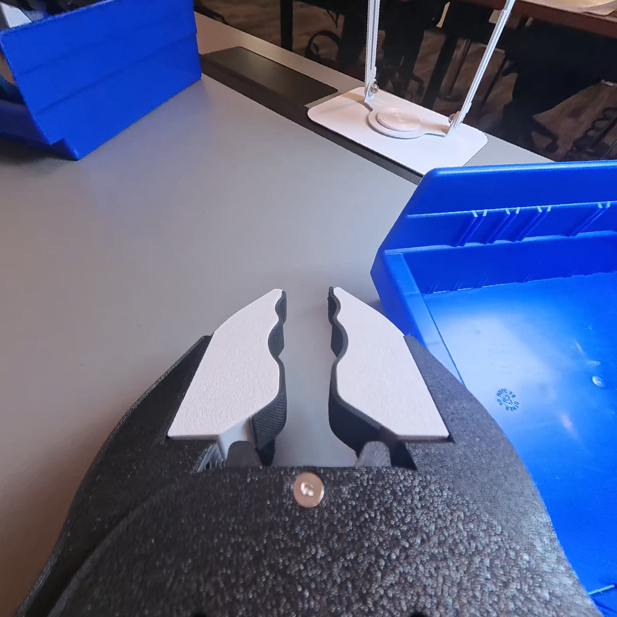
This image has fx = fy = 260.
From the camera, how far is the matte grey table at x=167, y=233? It's about 24.0 centimetres away.
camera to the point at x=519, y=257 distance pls Looks like 20.2 centimetres.
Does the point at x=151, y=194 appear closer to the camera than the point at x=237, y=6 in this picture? yes
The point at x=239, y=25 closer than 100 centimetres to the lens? no
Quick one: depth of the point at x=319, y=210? It's about 27.1 centimetres away.
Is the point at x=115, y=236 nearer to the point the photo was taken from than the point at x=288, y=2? yes
